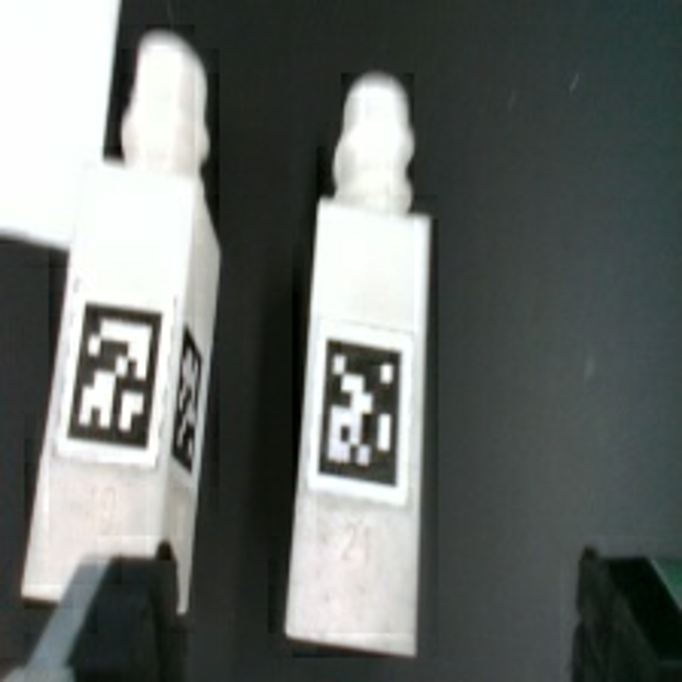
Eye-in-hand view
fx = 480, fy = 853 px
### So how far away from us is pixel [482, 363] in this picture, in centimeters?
Roughly 15.4 centimeters from the viewpoint.

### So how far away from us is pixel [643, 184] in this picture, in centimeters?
Roughly 16.7 centimeters from the viewpoint.

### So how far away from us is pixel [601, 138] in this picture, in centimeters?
Roughly 16.8 centimeters from the viewpoint.

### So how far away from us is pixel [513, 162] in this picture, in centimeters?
Roughly 16.5 centimeters from the viewpoint.

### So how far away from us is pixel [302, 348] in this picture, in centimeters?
Roughly 15.1 centimeters from the viewpoint.

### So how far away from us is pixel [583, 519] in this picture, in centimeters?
Roughly 14.8 centimeters from the viewpoint.

